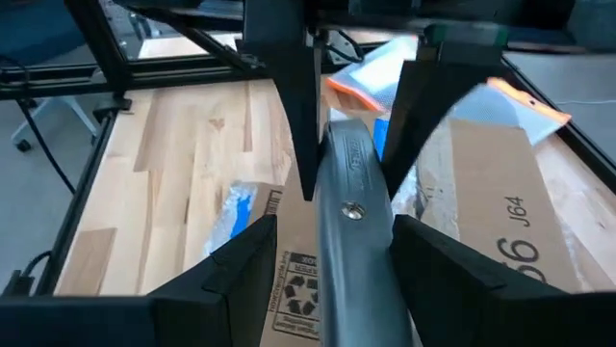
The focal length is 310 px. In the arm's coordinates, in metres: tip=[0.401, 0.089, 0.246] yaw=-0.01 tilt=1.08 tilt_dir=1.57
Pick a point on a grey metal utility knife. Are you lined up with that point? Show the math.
Grey metal utility knife: pixel (356, 222)
Where the gripper would land if it went straight down: (336, 229)
Gap right in the picture ≈ 0.007 m
Gap up in the picture ≈ 0.004 m
Picture right, in the arm's axes = (cos(yaw), sin(yaw)) = (cos(-0.01), sin(-0.01)) = (1.000, -0.010)
Picture up, in the arm's axes = (-sin(yaw), cos(yaw)) = (0.010, 1.000)
Move = gap right * picture right + gap up * picture up = 0.007 * (1.000, -0.010) + 0.004 * (0.010, 1.000) = (0.007, 0.004) m
New position = tip + move = (0.401, 0.089) + (0.007, 0.004) = (0.408, 0.093) m
Length of the move = sqrt(0.007^2 + 0.004^2) = 0.008 m
Lined up (within 0.02 m)? 0.008 < 0.02, so yes
